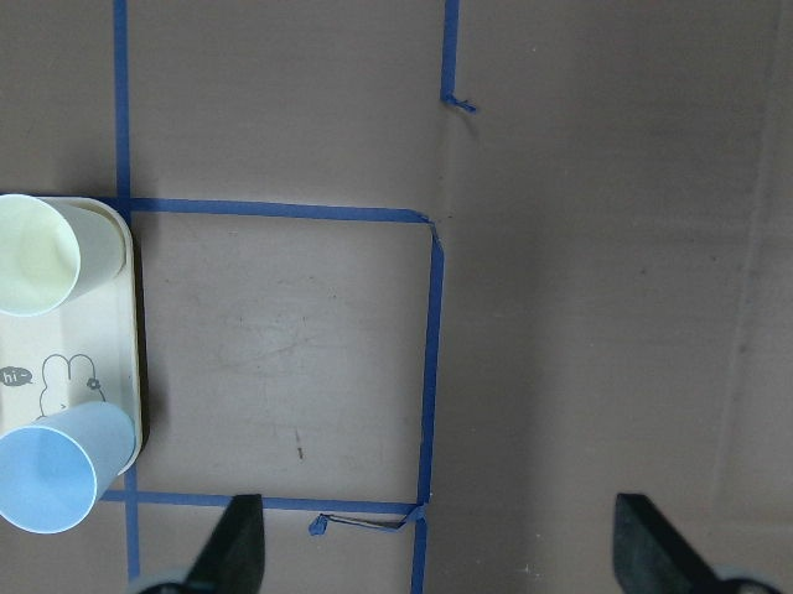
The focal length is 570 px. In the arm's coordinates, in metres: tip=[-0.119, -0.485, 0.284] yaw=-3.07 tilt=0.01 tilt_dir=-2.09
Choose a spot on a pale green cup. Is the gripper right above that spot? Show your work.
Pale green cup: at (43, 254)
Where the gripper would land: (416, 333)
Gap right in the picture: about -0.286 m
Gap up in the picture: about 0.069 m
Picture right, in the arm's axes = (cos(yaw), sin(yaw)) = (cos(-3.07), sin(-3.07)) = (-0.997, -0.072)
Picture up, in the arm's axes = (-sin(yaw), cos(yaw)) = (0.072, -0.997)
Move = gap right * picture right + gap up * picture up = -0.286 * (-0.997, -0.072) + 0.069 * (0.072, -0.997) = (0.290, -0.048) m
New position = tip + move = (-0.119, -0.485) + (0.290, -0.048) = (0.171, -0.533) m
Distance to move = sqrt(0.290^2 + (-0.048)^2) = 0.294 m
Lined up (within 0.02 m)? 0.294 >= 0.02, so no
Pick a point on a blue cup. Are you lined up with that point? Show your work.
Blue cup: at (56, 478)
Where the gripper would land: (416, 333)
Gap right in the picture: about -0.274 m
Gap up in the picture: about -0.100 m
Picture right, in the arm's axes = (cos(yaw), sin(yaw)) = (cos(-3.07), sin(-3.07)) = (-0.997, -0.072)
Picture up, in the arm's axes = (-sin(yaw), cos(yaw)) = (0.072, -0.997)
Move = gap right * picture right + gap up * picture up = -0.274 * (-0.997, -0.072) + (-0.100) * (0.072, -0.997) = (0.266, 0.119) m
New position = tip + move = (-0.119, -0.485) + (0.266, 0.119) = (0.147, -0.366) m
Distance to move = sqrt(0.266^2 + 0.119^2) = 0.291 m
Lined up (within 0.02 m)? 0.291 >= 0.02, so no
